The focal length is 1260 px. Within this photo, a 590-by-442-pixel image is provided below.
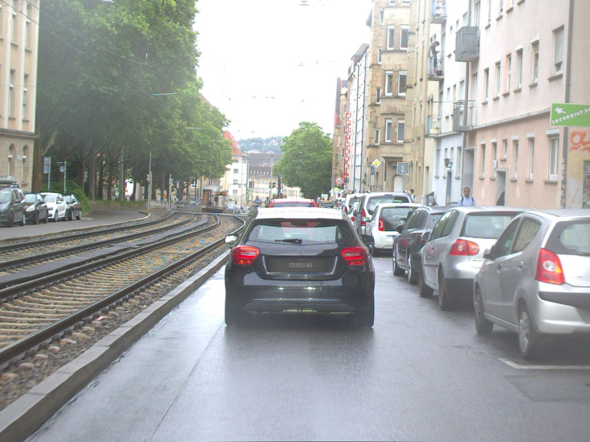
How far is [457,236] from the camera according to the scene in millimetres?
17526

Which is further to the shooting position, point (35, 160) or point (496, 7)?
point (35, 160)

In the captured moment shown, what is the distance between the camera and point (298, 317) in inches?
558

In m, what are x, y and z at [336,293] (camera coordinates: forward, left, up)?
(14.03, -0.45, -0.80)

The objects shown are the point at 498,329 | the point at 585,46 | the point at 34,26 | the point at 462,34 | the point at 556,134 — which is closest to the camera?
the point at 498,329

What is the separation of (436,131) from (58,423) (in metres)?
59.7

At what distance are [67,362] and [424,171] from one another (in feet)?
213

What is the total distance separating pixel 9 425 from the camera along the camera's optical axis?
754 cm

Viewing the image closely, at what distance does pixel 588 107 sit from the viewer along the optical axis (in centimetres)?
2782

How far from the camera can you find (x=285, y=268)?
45.3 ft

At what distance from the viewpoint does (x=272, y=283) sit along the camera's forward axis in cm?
1408

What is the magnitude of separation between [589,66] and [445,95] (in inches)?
1286

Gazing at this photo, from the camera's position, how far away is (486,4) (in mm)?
49401

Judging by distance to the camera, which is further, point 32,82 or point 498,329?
point 32,82

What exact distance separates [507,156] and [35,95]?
3841cm

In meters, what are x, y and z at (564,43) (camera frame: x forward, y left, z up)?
(33.80, -7.22, 4.73)

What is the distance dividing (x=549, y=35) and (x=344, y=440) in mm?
29085

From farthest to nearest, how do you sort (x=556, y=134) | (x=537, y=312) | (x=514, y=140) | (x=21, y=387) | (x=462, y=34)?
1. (x=462, y=34)
2. (x=514, y=140)
3. (x=556, y=134)
4. (x=537, y=312)
5. (x=21, y=387)

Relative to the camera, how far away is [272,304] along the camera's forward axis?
14047 mm

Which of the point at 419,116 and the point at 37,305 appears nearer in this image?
the point at 37,305

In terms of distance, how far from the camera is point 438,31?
219ft

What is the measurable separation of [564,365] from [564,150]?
2268cm

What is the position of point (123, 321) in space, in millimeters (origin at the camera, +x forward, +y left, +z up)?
(15185, 2057, -1201)
